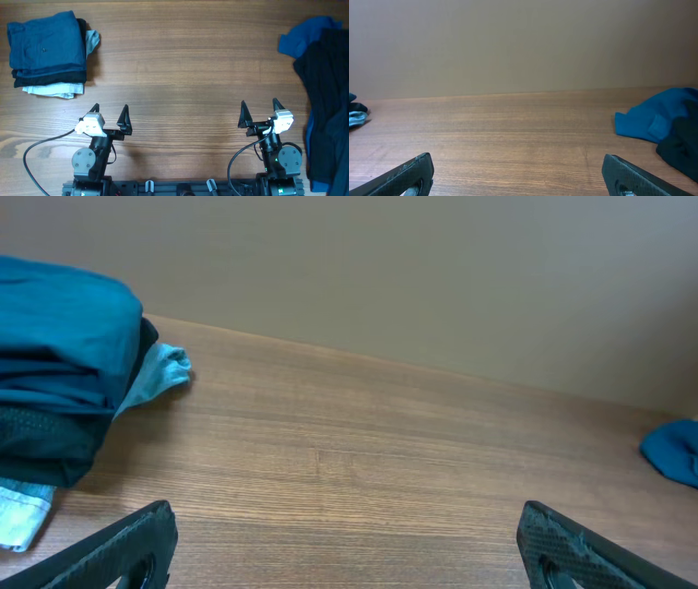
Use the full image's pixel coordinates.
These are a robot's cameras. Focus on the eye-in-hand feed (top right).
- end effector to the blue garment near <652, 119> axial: 27 centimeters.
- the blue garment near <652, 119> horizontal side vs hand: Right.
